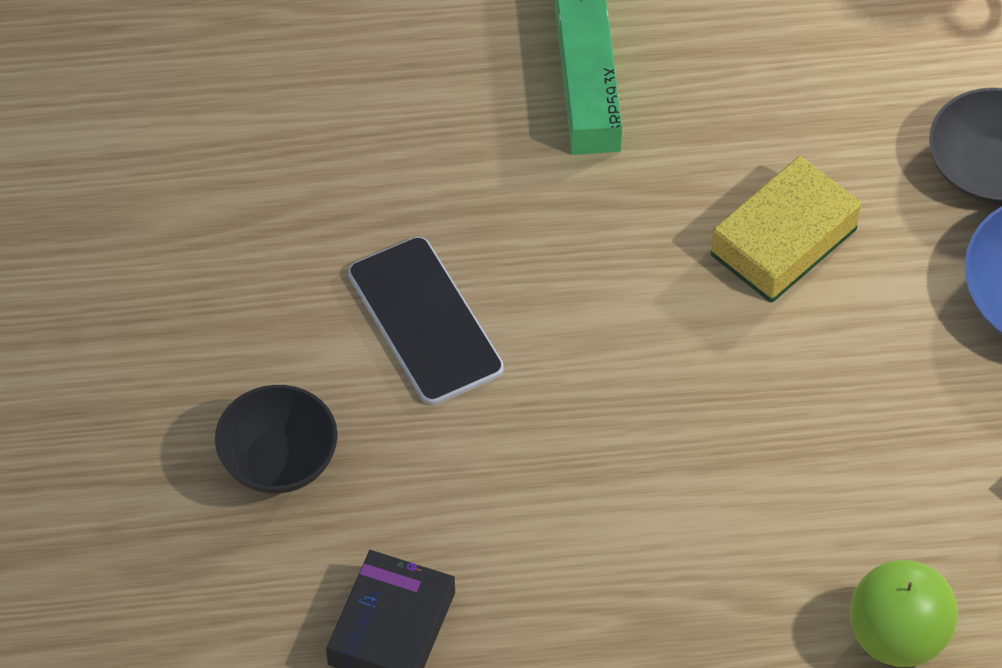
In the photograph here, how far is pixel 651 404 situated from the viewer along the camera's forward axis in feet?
8.625

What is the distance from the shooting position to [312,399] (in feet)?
8.498

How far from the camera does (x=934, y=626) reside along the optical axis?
96.21 inches

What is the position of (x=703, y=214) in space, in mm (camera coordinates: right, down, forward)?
(173, -102, 2734)

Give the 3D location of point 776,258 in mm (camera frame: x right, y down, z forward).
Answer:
(230, -63, 2662)

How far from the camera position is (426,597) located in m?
2.497

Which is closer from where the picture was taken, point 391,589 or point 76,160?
point 391,589

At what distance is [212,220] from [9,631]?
0.420 m

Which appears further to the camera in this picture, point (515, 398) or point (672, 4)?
point (672, 4)

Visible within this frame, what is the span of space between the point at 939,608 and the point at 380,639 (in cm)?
43.1

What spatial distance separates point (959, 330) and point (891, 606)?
32.1 centimetres

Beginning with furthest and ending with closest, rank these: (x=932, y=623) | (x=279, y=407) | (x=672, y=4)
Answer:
(x=672, y=4)
(x=279, y=407)
(x=932, y=623)

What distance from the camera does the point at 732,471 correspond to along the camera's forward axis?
2.594 m

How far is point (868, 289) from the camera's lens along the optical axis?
269.2 cm

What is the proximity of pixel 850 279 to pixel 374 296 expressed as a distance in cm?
40.2

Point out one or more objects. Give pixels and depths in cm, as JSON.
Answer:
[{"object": "bowl", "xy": [275, 438], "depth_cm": 260.6}, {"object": "phone", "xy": [425, 321], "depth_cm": 266.4}]

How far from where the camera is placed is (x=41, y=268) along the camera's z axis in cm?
270.3

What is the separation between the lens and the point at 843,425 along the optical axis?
8.589ft
